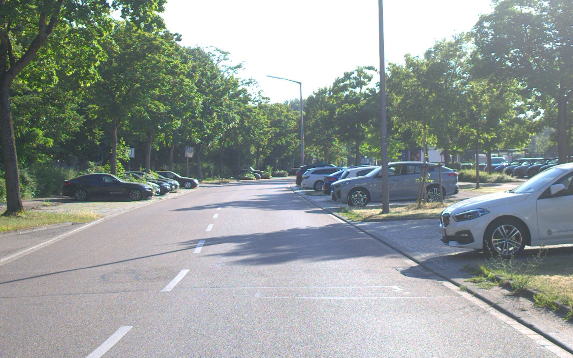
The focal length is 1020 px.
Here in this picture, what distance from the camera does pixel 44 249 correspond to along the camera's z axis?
73.4ft

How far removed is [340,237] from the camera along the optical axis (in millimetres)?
22825

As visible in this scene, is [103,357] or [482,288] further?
[482,288]

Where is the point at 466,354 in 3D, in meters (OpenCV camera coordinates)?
(1.52, 1.49, 8.53)

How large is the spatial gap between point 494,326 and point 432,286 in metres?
3.57

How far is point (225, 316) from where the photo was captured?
10.9 meters

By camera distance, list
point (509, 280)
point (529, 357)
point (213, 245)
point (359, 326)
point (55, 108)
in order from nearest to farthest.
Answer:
1. point (529, 357)
2. point (359, 326)
3. point (509, 280)
4. point (213, 245)
5. point (55, 108)

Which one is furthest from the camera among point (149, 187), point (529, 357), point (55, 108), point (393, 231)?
point (55, 108)

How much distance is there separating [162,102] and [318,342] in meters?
50.0

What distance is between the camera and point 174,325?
10318 mm

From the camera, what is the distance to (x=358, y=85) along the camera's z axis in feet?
173

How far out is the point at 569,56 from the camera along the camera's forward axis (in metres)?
34.3

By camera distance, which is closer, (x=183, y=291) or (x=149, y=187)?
(x=183, y=291)

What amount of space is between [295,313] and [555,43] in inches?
1002

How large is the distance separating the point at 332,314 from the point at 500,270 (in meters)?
4.15

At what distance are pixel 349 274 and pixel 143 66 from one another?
40.7 meters

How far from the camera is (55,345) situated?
9352mm

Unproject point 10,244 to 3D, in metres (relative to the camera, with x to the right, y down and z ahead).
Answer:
(-6.20, 1.55, 23.10)

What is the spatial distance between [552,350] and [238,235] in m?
15.3

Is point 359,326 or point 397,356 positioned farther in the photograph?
point 359,326

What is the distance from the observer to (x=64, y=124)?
6053cm

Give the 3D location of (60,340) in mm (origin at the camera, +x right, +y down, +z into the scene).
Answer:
(-2100, 1537, 9581)

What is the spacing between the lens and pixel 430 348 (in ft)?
29.4
